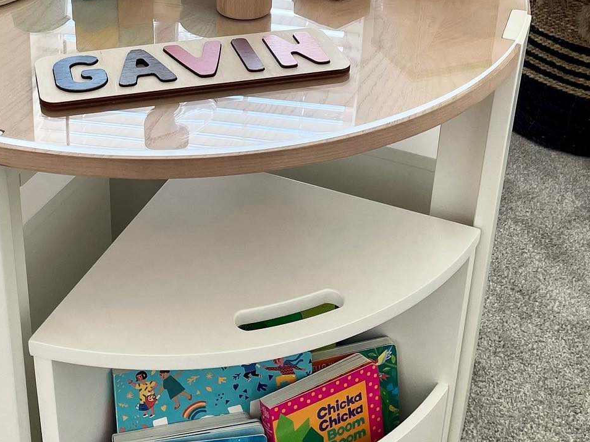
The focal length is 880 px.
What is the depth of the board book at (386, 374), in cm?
107.7
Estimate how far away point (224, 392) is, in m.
0.99
